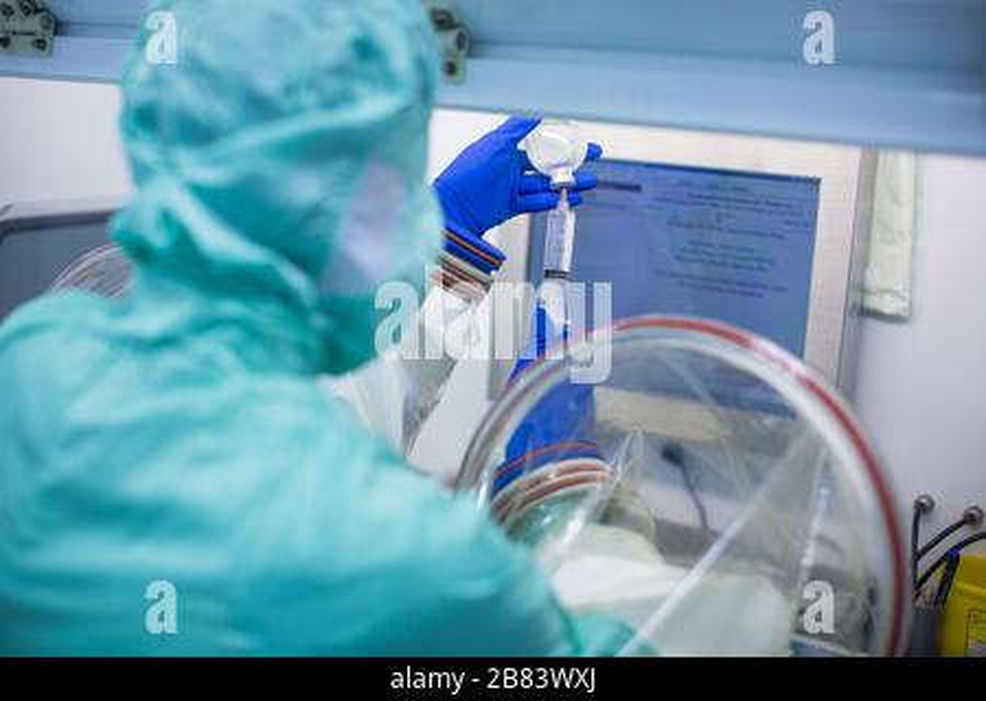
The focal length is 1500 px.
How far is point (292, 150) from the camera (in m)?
1.230
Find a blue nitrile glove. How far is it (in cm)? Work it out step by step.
Position in the image: (548, 417)
Edge pixels: (540, 467), (548, 316)
Size in pixels = √((548 - 540)² + (467 - 316)²) = 151 px
Physical size ≈ 15.5 cm
Depth = focal length · physical size / size in pixels = 1500 · 15.5 / 151 = 154.0 cm
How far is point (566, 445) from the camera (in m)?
1.545
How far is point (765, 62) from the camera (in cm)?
133.4
